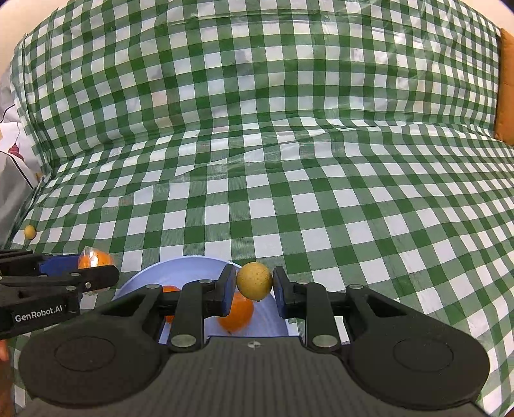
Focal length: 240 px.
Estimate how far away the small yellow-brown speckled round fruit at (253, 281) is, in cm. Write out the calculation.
Real span ≈ 2.2 cm
Edges: (246, 297), (262, 264)
Span in pixels = sqrt((262 - 246)^2 + (297 - 264)^2) = 37 px
Depth = focal length * real span / span in pixels = 240 * 2.2 / 37 = 14.3 cm
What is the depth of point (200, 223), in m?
0.32
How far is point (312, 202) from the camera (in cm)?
33.3
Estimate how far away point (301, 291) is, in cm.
10.0
